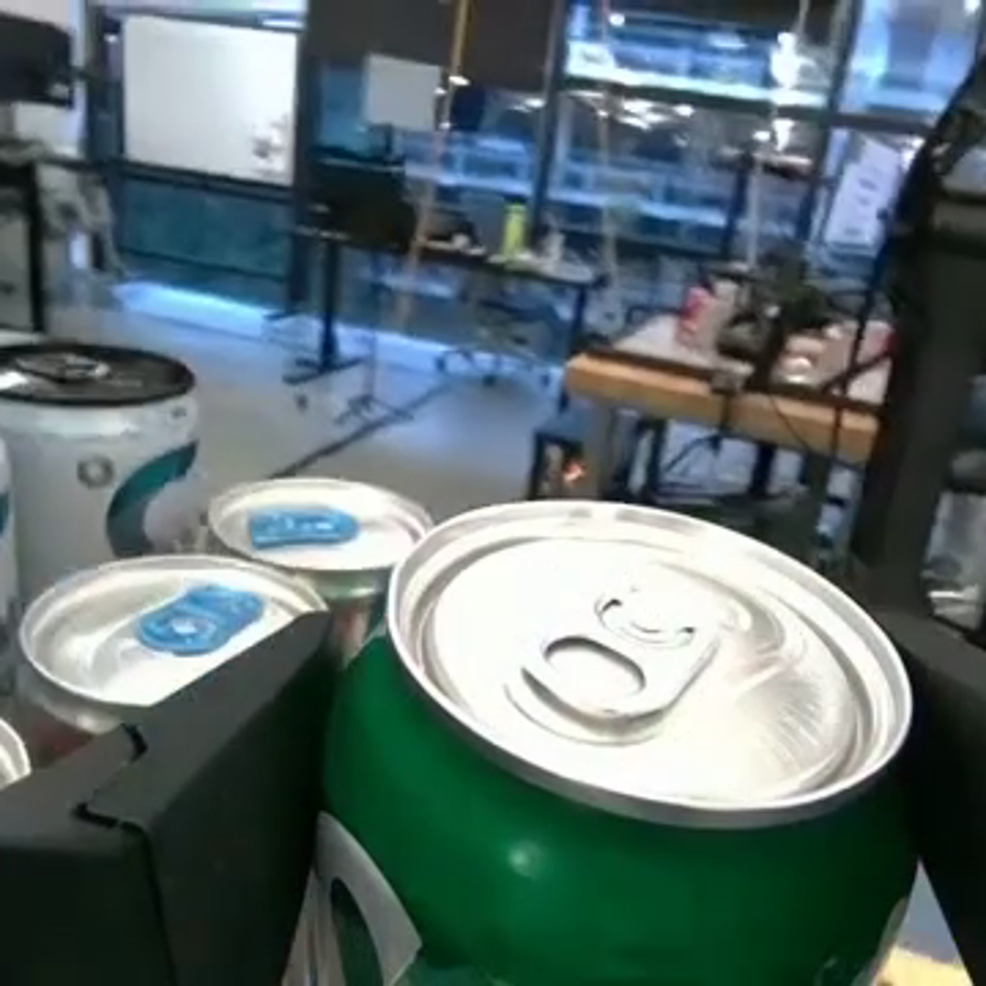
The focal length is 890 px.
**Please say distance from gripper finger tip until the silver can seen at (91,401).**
Estimated at 0.133 m.

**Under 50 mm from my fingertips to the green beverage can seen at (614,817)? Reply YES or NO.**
YES

